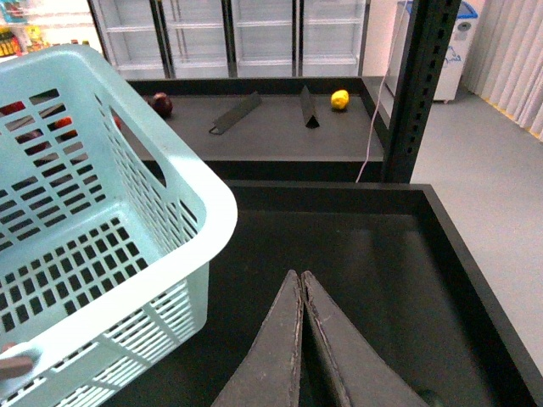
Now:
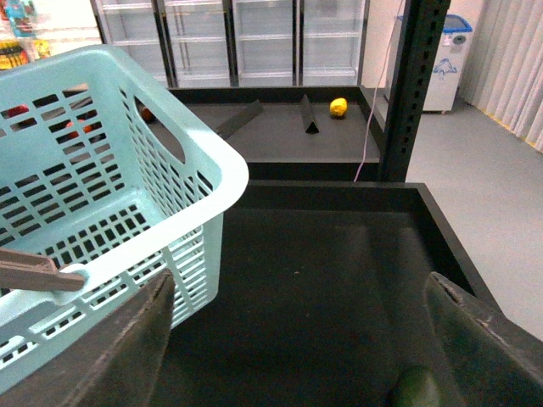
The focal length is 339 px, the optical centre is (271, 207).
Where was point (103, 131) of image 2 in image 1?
[78, 140]
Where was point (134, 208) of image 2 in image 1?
[117, 221]
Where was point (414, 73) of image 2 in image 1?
[423, 68]
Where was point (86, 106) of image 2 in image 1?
[58, 114]
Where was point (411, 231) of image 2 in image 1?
[416, 235]
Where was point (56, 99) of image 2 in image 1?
[22, 107]
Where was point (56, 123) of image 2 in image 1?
[24, 133]
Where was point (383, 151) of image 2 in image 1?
[387, 150]
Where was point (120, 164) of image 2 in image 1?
[99, 175]
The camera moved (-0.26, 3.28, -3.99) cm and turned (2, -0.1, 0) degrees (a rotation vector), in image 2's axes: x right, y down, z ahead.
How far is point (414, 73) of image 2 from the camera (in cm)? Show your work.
Same point in image 1: (423, 68)
Lens distortion: small
Corrected for the turn = (423, 68) rotated by (-2, 0.1, 0) degrees = (422, 82)
Parallax in y = 82 - 73 = 9 px, too small to triangulate
Depth by eye ≈ 65.4 cm
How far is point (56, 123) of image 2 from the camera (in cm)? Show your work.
Same point in image 1: (24, 133)
Lens distortion: small
Corrected for the turn = (24, 133) rotated by (-2, 0.1, 0) degrees = (27, 145)
Parallax in x = 27 - 56 = -29 px
Pixels from centre = 27 - 271 = -244 px
Depth = (focal length · move right - pixels from centre · move ahead) / parallax = (339 · (-0.26) - (-244) · (-3.99)) / (-29) = (-88.14 - 973.56) / (-29) = -1061.7 / (-29) = 36.6 cm
